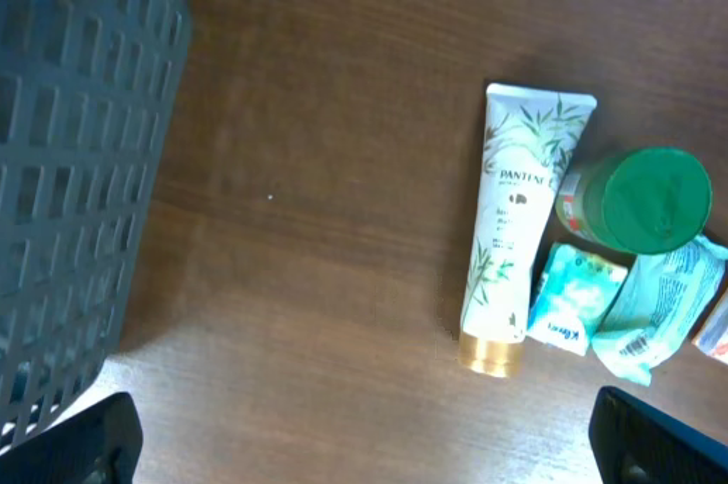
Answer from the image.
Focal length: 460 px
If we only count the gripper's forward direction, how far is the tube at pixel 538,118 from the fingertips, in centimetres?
Close to 26.5 centimetres.
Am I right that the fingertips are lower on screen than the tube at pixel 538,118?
Yes.
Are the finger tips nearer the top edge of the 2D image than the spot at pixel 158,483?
Yes.
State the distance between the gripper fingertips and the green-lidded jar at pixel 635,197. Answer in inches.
It measures 9.9 inches.
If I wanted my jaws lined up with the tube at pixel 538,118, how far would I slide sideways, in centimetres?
Something like 12.1 centimetres right.
